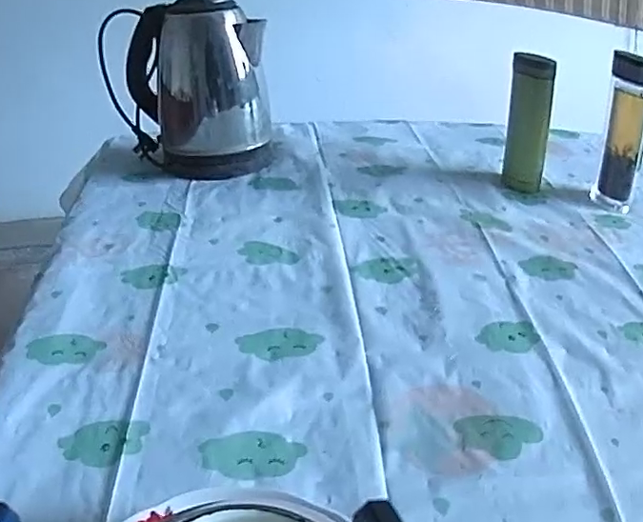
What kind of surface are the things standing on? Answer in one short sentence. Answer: They are on a table covered with a pale cloth printed with green clouds.
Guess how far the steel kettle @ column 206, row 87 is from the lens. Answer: 74.4 centimetres
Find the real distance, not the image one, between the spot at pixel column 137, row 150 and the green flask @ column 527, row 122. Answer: 56.2 centimetres
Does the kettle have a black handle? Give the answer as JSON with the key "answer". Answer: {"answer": "yes"}
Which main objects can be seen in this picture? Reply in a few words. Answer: Kettle, green flask, clear bottle, partial plate
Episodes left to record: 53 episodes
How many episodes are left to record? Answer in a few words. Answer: 53 episodes
